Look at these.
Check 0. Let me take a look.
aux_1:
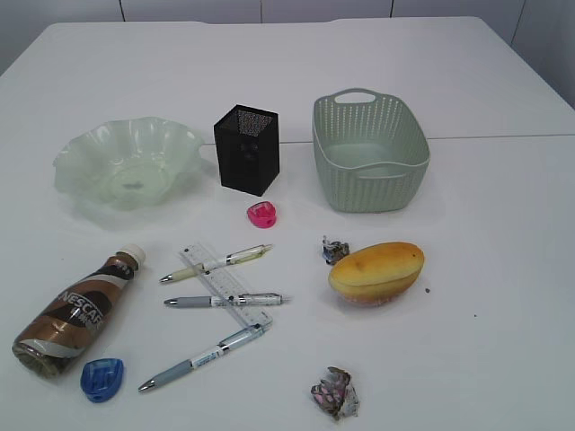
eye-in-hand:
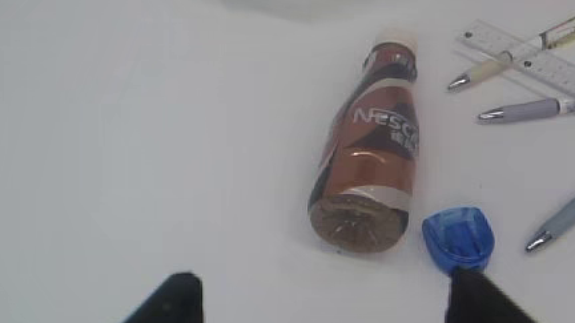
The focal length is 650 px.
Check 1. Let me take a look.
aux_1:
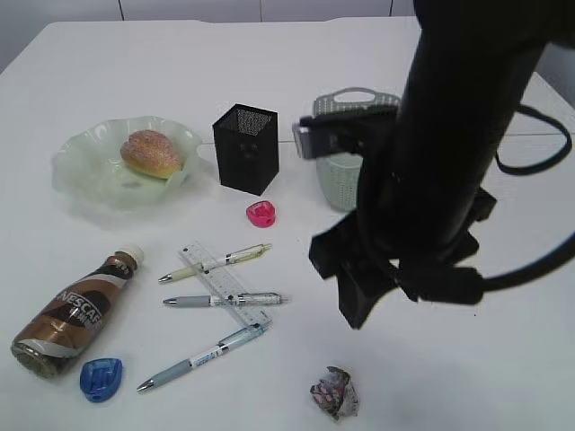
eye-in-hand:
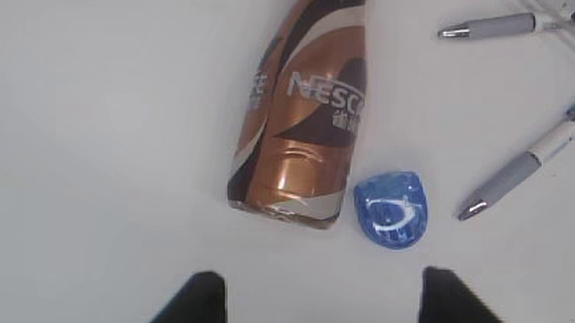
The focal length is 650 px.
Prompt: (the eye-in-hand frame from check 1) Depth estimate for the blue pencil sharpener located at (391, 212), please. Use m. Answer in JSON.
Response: {"estimate_m": 0.347}

